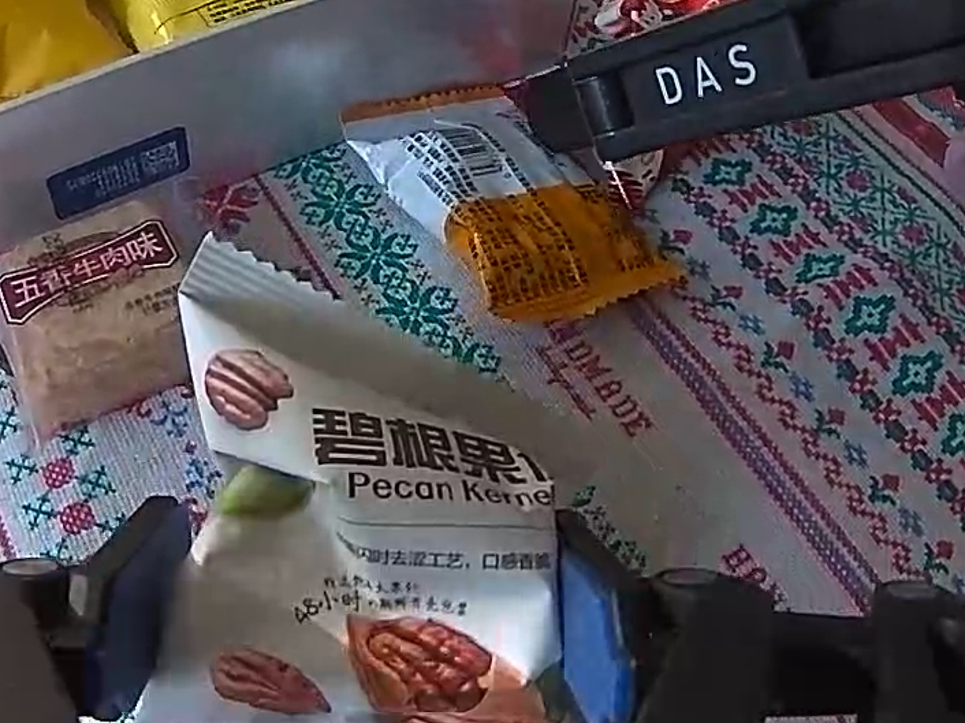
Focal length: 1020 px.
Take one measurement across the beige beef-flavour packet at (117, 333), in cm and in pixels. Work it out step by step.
Real size ≈ 3.9 cm
Endpoints: (71, 223), (145, 398)
Size in the image = √((145 − 71)² + (398 − 223)²) = 190 px
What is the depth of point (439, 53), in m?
0.243
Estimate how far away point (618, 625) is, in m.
0.107
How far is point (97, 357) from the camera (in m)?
0.188
